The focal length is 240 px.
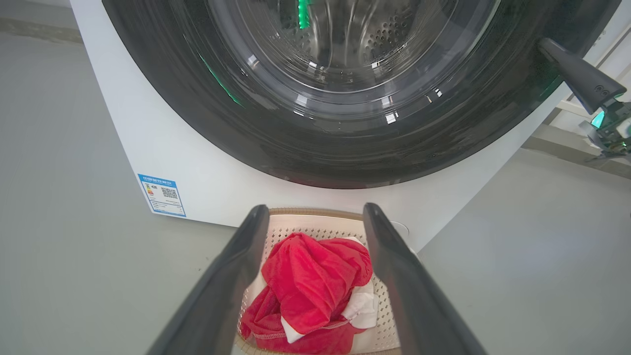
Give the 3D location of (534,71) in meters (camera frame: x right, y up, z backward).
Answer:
(0.257, 0.136, -0.263)

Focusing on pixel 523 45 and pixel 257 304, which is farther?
pixel 257 304

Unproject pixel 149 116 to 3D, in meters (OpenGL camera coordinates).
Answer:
(-0.231, 0.100, -0.326)

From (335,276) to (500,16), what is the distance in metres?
0.402

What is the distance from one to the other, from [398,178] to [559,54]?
221mm

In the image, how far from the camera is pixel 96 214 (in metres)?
0.438

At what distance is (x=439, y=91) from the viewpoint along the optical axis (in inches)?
12.31

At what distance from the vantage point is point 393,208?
43.6 cm

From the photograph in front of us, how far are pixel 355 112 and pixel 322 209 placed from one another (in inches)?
7.61

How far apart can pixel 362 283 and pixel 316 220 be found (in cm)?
13.8

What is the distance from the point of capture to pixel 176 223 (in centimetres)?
47.9

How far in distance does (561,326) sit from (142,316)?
3.204ft

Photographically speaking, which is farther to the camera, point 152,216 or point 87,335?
point 152,216

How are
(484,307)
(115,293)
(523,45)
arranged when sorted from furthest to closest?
(484,307), (115,293), (523,45)

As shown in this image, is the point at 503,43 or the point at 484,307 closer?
the point at 503,43

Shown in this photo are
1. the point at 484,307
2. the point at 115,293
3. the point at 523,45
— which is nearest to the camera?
the point at 523,45

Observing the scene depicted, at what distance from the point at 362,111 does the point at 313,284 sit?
0.268 metres

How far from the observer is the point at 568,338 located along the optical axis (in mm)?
564

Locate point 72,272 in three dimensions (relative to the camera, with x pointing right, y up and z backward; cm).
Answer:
(-39.4, -13.9, -36.5)

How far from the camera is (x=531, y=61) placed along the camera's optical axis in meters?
0.258

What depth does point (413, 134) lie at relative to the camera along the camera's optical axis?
0.338 meters

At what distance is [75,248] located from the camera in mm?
389

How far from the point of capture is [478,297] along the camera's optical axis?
0.582m
